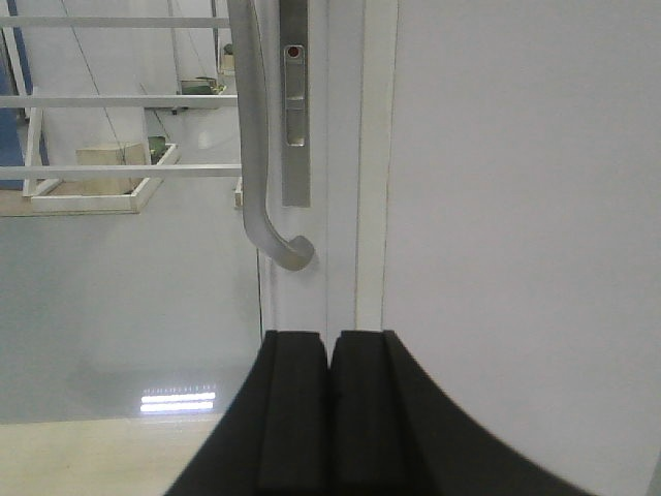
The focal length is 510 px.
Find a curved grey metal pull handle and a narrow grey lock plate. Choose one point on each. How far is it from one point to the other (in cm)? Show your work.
Curved grey metal pull handle: pixel (292, 255), depth ≈ 47.8 cm
Narrow grey lock plate: pixel (302, 103), depth ≈ 44.4 cm
Offset across the image ≈ 13.4 cm
Depth offset = 47.8 − 44.4 = 3.4 cm
Total distance = √(offset across the image² + depth offset²) = √(13.4² + 3.4²) = 13.8 cm
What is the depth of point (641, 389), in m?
0.63
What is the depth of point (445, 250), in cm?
52.9
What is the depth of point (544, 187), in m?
0.52
